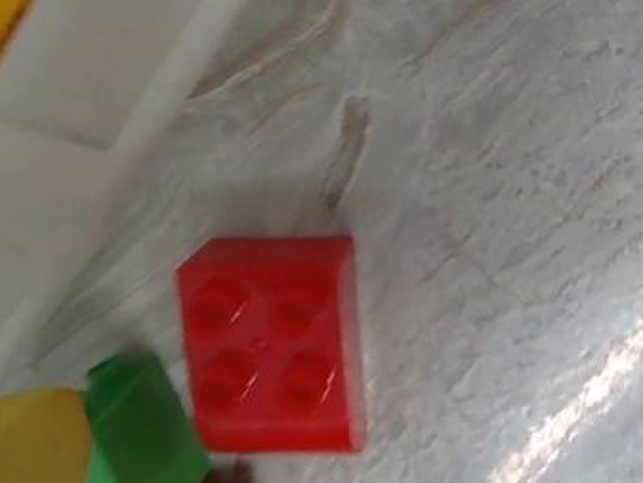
Which side of the small red lego located at (x=269, y=304) is the midpoint between the green curved brick located at (x=147, y=470) and the small red lego located at (x=269, y=304), left or right? -> left
As a shutter curtain closes across the frame starting from the right, which is hidden last, the green curved brick located at (x=147, y=470) or the small red lego located at (x=269, y=304)? -> the green curved brick
